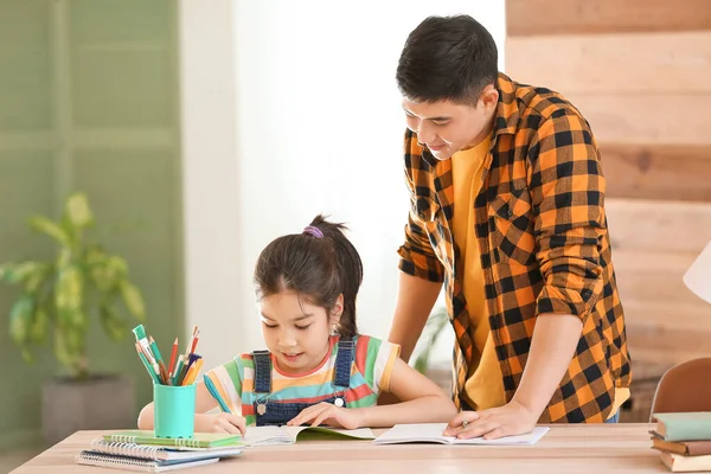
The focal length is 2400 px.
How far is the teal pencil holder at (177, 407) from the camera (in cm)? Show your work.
Edge pixels: (174, 385), (174, 438)
Real size parallel to the image plane ≈ 9.0 cm
Size in the image = 438 - 385 = 53 px
Distance from the camera = focal length * real size / size in the image = 2400 * 9.0 / 53 = 407.5 cm
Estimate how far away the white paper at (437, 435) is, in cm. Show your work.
Edge pixels: (381, 433), (545, 435)
Real size parallel to the image plane ≈ 28.8 cm
Size in the image = sqrt((545 - 381)^2 + (435 - 433)^2) = 164 px
Distance from the camera = focal length * real size / size in the image = 2400 * 28.8 / 164 = 421.5 cm
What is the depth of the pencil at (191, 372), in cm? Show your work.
Edge pixels: (199, 358), (186, 386)
Real size parallel to the image plane ≈ 5.2 cm
Size in the image = sqrt((199 - 186)^2 + (386 - 358)^2) = 31 px
Distance from the camera = focal length * real size / size in the image = 2400 * 5.2 / 31 = 402.6 cm
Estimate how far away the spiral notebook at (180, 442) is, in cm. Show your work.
Edge pixels: (102, 436), (241, 442)
Real size parallel to the image plane ≈ 23.9 cm
Size in the image = sqrt((241 - 102)^2 + (442 - 436)^2) = 139 px
Distance from the camera = focal length * real size / size in the image = 2400 * 23.9 / 139 = 412.7 cm
